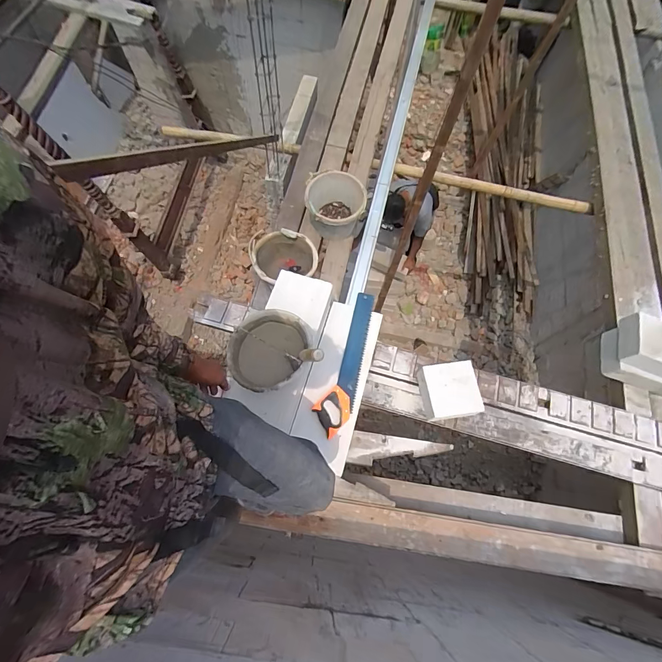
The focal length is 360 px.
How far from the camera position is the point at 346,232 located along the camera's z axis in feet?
5.868

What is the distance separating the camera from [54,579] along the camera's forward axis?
259 millimetres

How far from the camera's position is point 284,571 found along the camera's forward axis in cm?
160.3

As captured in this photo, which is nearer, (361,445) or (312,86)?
(361,445)

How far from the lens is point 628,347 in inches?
59.29

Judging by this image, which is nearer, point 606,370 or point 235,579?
point 235,579

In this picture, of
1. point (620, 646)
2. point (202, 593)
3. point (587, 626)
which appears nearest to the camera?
point (202, 593)

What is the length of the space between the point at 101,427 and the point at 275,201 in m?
2.240

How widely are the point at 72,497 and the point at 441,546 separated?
4.580 ft

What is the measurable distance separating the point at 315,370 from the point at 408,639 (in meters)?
0.851

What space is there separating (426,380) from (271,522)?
2.613 feet

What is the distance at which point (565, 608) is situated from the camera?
5.402ft

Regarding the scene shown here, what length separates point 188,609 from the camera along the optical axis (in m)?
1.052

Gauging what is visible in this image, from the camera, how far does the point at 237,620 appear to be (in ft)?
3.377

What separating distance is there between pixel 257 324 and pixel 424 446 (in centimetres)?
79.4

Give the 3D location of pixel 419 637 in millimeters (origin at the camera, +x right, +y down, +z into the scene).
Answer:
(271, 937, 1110)

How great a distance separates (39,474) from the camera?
0.221 metres

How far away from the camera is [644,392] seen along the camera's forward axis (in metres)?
1.623

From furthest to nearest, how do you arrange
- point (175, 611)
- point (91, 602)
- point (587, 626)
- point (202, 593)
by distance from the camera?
point (587, 626)
point (202, 593)
point (175, 611)
point (91, 602)

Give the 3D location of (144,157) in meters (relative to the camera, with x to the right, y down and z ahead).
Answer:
(-0.506, -0.472, 0.985)

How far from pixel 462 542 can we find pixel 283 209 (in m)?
1.779

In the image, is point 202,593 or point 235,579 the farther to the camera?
point 235,579

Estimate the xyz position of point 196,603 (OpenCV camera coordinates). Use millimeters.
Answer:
(-411, 833, 1108)
